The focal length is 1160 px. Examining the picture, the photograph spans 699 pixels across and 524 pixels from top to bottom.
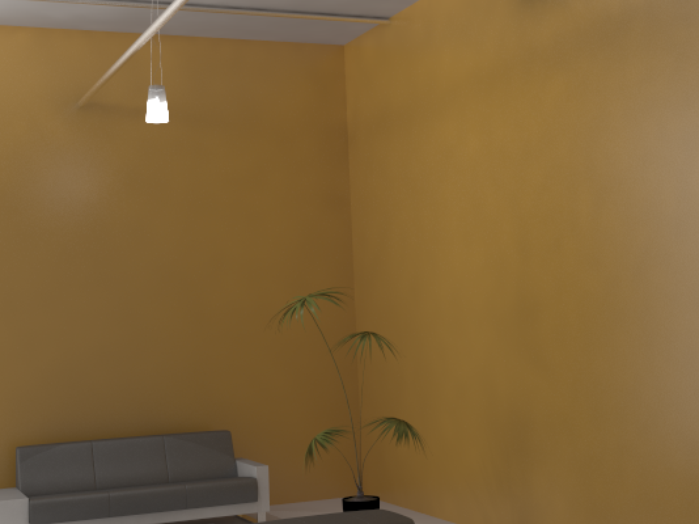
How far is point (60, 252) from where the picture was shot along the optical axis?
10.5 metres

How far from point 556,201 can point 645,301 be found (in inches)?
46.7

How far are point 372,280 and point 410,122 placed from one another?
5.57 feet

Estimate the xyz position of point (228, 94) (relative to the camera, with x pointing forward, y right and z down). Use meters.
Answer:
(11.26, -1.18, -1.63)

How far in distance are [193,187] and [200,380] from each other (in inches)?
71.4

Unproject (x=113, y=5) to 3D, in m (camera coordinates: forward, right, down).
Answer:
(9.75, -2.01, -2.18)

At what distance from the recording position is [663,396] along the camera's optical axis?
23.9 ft

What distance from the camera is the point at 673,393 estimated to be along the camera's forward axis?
7.18 m

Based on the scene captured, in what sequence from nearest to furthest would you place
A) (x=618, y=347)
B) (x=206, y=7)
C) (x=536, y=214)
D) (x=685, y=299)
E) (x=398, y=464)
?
(x=685, y=299) → (x=618, y=347) → (x=536, y=214) → (x=206, y=7) → (x=398, y=464)

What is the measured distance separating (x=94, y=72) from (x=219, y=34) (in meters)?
1.26

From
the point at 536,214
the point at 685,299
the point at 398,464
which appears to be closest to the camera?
the point at 685,299

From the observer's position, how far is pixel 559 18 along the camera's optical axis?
322 inches

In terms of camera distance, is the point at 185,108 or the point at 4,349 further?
the point at 185,108

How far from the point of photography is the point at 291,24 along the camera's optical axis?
10.8 metres

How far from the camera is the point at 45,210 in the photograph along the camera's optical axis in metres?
10.5

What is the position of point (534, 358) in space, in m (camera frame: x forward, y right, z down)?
(8.62, 1.36, 0.70)

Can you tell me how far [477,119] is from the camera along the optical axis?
9.30 m

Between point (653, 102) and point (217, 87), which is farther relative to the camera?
point (217, 87)

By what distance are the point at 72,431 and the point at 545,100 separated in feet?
17.0

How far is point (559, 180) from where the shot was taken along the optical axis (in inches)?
325

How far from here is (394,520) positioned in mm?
7679

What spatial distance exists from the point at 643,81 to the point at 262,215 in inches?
192

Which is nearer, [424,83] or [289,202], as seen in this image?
[424,83]
